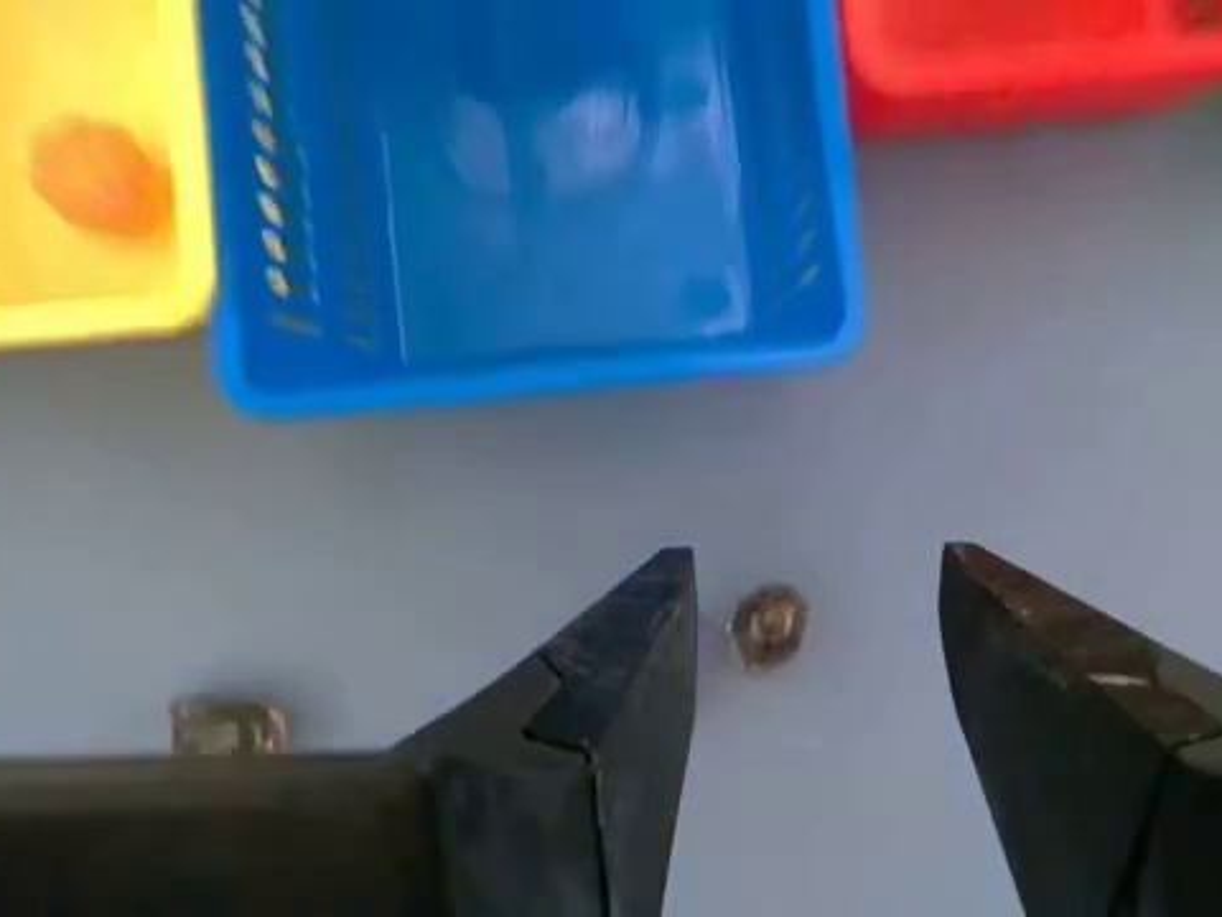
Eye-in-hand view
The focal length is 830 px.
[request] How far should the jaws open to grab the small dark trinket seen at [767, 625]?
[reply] 0.8 inches
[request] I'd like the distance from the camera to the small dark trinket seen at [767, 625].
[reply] 7.6 inches
